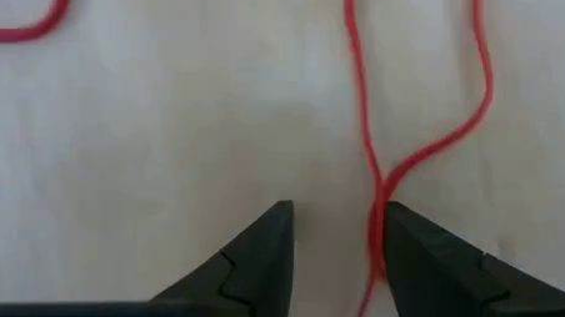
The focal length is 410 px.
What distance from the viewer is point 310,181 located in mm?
99

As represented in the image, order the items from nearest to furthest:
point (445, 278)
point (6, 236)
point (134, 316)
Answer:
point (134, 316)
point (445, 278)
point (6, 236)

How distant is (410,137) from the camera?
0.099 m

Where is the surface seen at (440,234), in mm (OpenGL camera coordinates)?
(33, -16, -82)

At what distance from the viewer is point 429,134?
0.099m

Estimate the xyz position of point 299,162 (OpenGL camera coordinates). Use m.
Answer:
(0.004, -0.001, -0.099)

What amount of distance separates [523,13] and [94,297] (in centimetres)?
12.6

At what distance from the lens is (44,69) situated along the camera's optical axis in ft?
0.316

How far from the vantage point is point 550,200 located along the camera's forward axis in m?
0.100

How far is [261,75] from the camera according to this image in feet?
0.321

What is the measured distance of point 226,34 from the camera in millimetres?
97

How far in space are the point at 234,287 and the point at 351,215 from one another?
0.147ft

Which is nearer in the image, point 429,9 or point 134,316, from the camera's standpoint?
point 134,316

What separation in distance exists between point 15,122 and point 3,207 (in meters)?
0.020

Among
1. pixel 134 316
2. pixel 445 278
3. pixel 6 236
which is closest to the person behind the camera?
pixel 134 316

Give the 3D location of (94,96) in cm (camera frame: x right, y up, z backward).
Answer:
(-4.4, 1.5, -9.7)

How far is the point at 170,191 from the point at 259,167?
0.071 feet

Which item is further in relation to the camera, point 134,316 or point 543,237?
point 543,237

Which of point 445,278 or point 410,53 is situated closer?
point 445,278

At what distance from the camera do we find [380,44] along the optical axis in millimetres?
98

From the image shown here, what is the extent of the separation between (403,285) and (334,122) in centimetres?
4.0

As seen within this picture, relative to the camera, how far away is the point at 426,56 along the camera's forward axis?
0.324 feet

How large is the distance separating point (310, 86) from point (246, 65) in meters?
0.016
